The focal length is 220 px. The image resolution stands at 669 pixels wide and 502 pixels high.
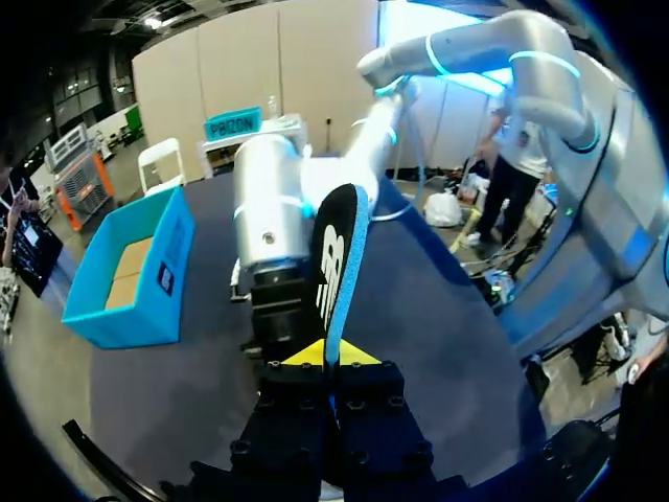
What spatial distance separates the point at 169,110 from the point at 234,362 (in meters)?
2.345

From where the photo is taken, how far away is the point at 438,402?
27.9 cm

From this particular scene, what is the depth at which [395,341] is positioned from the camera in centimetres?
35.9

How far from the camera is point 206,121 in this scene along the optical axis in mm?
1153

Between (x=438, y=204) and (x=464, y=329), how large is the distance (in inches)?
62.96

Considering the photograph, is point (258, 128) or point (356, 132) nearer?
point (356, 132)

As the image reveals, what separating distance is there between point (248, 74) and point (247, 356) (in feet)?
6.873

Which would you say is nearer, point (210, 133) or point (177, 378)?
point (177, 378)

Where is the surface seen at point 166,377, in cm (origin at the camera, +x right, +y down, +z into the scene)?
(-31.1, 22.6, 27.9)

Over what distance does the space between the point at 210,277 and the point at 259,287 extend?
26.5 centimetres

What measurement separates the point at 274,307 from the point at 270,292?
0.024 m

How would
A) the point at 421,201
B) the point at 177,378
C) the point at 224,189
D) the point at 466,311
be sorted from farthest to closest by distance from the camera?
the point at 421,201
the point at 224,189
the point at 466,311
the point at 177,378

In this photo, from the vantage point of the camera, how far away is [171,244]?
0.394 metres

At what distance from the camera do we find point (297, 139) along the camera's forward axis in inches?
54.85

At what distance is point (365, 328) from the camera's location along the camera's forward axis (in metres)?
0.376

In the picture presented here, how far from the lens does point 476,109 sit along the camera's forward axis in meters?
1.735

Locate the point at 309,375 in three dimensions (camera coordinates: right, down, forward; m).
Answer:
(-0.009, 0.047, 0.078)

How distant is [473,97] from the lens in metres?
1.620

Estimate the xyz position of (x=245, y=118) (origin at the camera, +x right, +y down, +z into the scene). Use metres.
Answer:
(-0.602, -0.942, 1.219)

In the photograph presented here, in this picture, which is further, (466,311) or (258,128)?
(258,128)

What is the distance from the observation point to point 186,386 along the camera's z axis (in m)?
0.276

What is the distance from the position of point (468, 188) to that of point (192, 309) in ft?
8.296

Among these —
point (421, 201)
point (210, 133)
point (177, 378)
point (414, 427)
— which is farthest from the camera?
point (421, 201)
